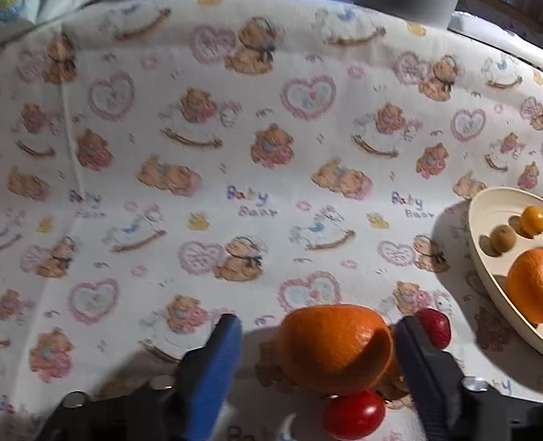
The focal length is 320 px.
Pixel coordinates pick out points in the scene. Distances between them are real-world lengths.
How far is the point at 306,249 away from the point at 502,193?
19.8cm

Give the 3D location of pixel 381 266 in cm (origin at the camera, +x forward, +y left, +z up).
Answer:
(20.0, -7.2, -3.0)

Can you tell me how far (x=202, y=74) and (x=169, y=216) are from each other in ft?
0.334

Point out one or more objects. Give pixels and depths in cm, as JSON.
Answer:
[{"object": "loose orange", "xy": [337, 349], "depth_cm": 11.1}, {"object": "red cherry tomato", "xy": [353, 414], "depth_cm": 11.1}, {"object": "bear-print cloth", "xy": [215, 183], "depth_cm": 23.4}, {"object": "red strawberry-like fruit", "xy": [435, 326], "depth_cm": 14.1}]

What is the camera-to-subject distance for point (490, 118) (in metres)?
0.209

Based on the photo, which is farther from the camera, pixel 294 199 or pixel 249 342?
pixel 294 199

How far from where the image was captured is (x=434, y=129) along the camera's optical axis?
216 millimetres

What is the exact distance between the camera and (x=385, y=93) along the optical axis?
198 millimetres

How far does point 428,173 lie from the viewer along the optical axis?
9.67 inches

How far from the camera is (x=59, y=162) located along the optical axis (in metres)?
0.204

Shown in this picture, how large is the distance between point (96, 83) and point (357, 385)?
0.746 ft

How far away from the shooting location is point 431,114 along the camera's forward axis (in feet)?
0.682

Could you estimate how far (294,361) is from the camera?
118 mm

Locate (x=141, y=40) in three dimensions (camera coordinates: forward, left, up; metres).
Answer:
(0.162, 0.084, 0.110)

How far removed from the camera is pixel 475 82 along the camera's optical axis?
19.0 cm

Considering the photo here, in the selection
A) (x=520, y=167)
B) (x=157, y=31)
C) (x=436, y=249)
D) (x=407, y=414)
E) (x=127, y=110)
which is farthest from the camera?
(x=520, y=167)

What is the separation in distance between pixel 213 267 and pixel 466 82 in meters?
0.225
